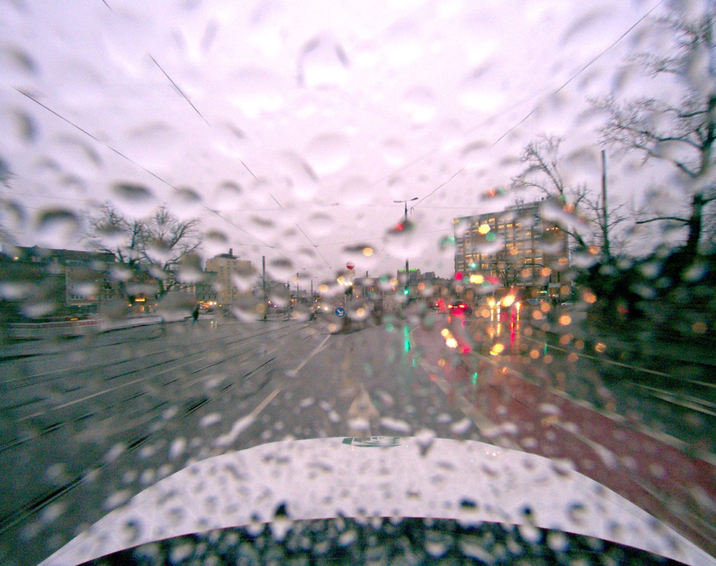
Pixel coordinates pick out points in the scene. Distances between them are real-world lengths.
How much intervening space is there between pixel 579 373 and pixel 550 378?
43.0 inches

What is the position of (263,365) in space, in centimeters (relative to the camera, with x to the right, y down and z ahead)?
(-250, 217, 932)

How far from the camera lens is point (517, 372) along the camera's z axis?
7897 mm

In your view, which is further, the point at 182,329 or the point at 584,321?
the point at 182,329

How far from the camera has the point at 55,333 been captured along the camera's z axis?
23.5 metres

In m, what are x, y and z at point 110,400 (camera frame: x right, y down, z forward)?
(-4.35, 2.05, 6.20)

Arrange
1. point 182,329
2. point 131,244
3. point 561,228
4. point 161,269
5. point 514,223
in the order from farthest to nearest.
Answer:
point 161,269 → point 131,244 → point 182,329 → point 514,223 → point 561,228

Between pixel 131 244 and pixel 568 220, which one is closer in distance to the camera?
pixel 568 220

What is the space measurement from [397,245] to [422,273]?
2342 cm

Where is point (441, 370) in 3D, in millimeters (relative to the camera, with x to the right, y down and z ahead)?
(1997, 2065, 8182)

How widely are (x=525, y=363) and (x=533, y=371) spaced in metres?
1.34

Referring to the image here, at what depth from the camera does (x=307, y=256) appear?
23.1 meters

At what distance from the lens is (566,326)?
66.0 feet

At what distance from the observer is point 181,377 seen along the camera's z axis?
26.0 feet

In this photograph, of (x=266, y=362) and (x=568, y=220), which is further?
(x=568, y=220)

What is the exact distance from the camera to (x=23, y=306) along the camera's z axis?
23.3 meters

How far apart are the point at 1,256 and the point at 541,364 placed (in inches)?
1208

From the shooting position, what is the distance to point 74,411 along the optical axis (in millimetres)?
5577

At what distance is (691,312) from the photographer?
39.5 feet

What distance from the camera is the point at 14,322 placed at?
75.3 feet

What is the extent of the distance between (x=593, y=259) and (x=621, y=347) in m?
17.2

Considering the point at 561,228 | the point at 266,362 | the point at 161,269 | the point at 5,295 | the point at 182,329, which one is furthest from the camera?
the point at 161,269

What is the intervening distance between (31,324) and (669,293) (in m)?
34.7
